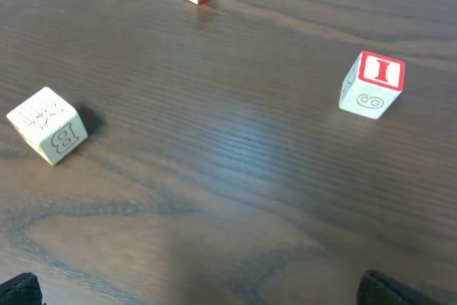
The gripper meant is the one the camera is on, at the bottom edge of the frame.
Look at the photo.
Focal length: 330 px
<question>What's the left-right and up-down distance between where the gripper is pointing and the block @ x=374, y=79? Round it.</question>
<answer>12 centimetres to the right, 4 centimetres up</answer>
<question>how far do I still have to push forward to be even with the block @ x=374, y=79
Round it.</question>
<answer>15 centimetres</answer>
